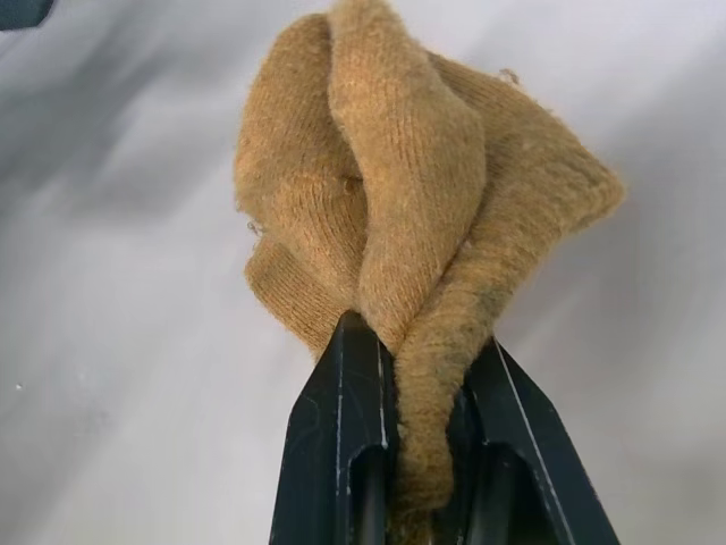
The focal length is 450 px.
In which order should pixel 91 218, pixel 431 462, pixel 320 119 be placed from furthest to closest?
1. pixel 91 218
2. pixel 320 119
3. pixel 431 462

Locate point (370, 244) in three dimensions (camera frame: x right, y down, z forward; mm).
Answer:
(2, -5, 73)

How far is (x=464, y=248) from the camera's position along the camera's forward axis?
0.225ft

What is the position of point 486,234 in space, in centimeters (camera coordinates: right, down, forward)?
(2.0, -0.6, 6.8)

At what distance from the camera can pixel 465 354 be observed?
6.3cm

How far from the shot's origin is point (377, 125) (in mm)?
69

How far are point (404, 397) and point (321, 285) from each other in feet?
0.134

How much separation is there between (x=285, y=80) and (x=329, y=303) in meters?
0.047

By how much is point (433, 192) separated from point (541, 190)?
0.71 inches

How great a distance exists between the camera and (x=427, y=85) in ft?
0.228

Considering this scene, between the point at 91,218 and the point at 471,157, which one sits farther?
the point at 91,218

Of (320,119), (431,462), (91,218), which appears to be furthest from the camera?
(91,218)

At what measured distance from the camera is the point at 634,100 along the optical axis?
0.486ft

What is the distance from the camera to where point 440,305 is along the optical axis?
0.213 ft

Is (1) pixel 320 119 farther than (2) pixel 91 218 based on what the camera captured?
No

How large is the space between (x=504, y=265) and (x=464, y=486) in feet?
0.105

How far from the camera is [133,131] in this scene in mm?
246

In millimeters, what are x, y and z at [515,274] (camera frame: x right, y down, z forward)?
(24, 0, 67)

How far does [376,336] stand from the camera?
7.0cm

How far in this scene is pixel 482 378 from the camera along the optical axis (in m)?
0.064

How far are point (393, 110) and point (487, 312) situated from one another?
0.110 feet

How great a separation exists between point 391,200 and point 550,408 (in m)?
0.038

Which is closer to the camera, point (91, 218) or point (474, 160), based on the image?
point (474, 160)
